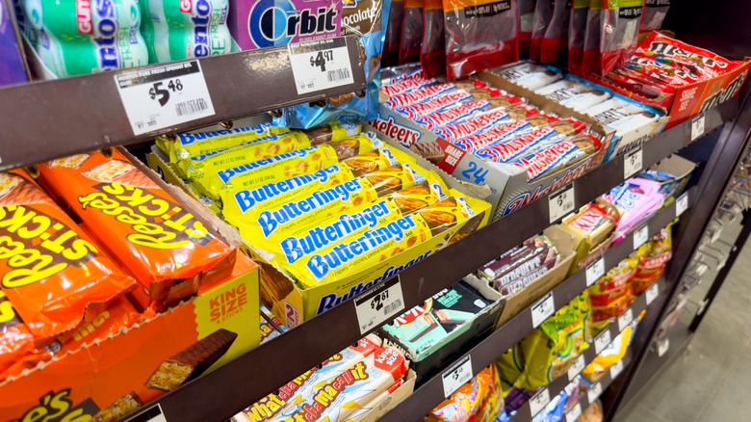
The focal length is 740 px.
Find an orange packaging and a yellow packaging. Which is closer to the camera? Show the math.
Orange packaging: pixel (135, 220), depth ≈ 48.2 cm
Yellow packaging: pixel (285, 166), depth ≈ 68.9 cm
Comparison: 48.2 < 68.9
Answer: orange packaging
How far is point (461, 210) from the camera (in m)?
0.67
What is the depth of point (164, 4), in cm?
47.7
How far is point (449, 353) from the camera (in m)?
0.79
